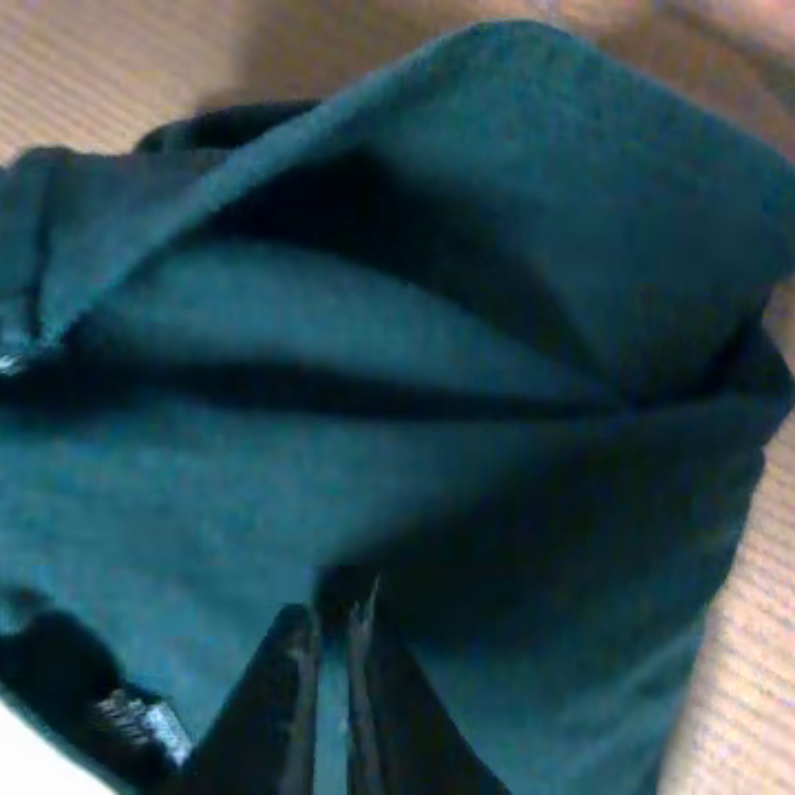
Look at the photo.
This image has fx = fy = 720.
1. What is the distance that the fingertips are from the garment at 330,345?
~2.1 inches
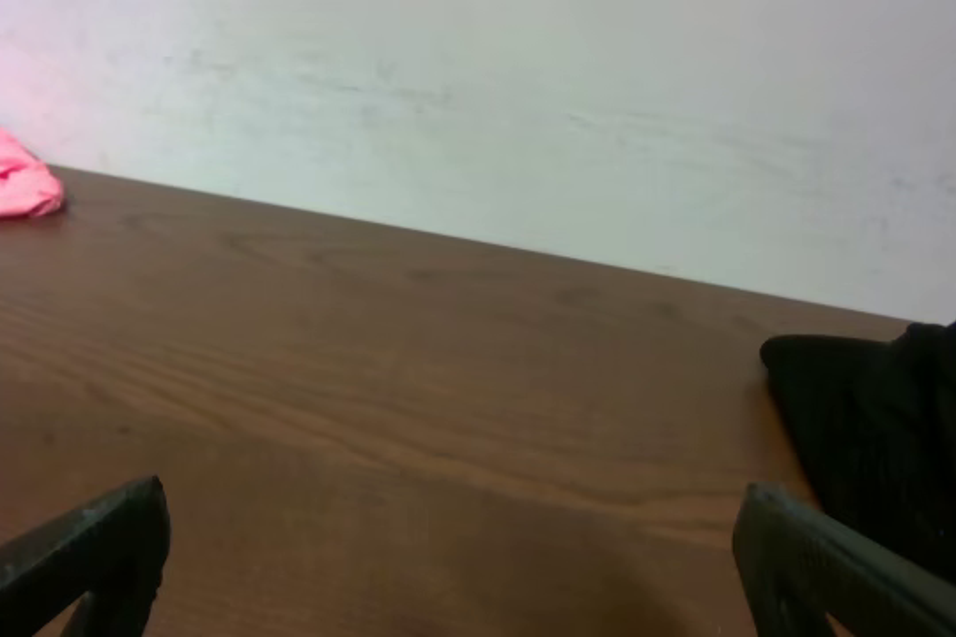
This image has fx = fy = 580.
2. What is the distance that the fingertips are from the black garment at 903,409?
~13.2 inches
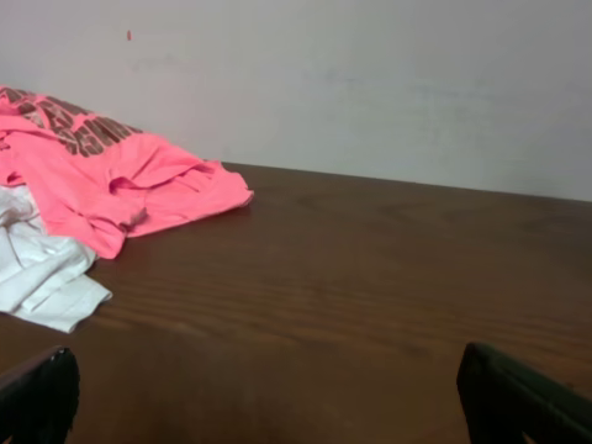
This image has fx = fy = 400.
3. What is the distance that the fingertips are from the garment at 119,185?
~16.4 inches
